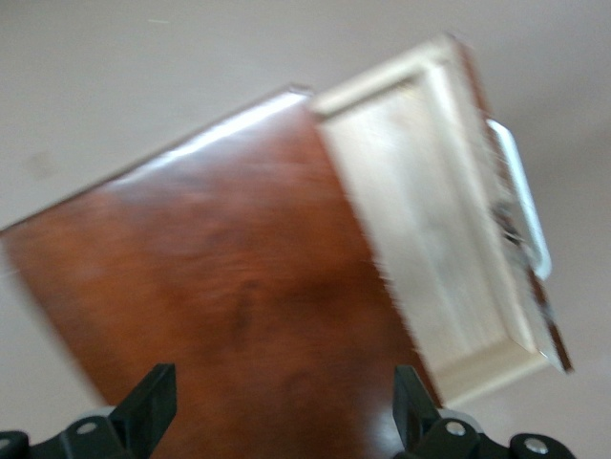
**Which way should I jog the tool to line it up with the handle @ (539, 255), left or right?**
Right

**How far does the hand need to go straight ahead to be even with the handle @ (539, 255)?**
Around 0.16 meters

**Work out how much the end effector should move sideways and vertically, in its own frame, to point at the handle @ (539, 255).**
Right by 0.21 meters, then up by 0.03 meters

